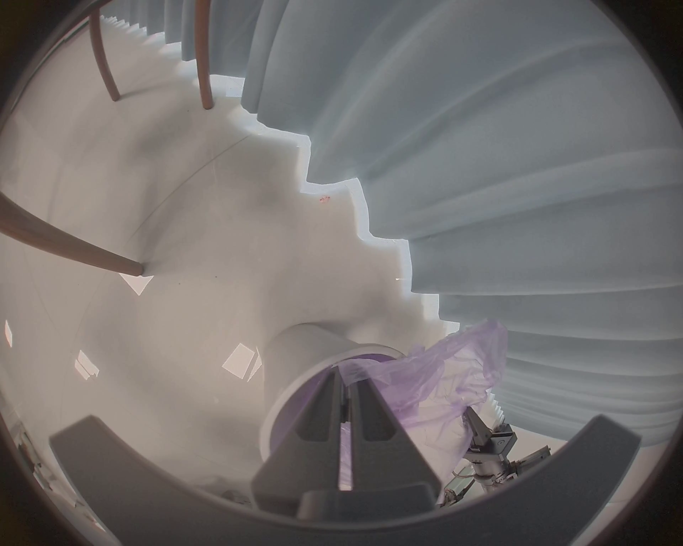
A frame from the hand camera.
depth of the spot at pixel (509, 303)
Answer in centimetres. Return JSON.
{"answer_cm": 37}

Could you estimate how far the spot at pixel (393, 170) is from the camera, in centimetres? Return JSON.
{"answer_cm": 36}

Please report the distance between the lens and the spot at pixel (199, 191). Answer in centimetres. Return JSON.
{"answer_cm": 31}

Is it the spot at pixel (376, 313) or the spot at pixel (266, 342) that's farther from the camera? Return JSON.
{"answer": "spot at pixel (376, 313)"}

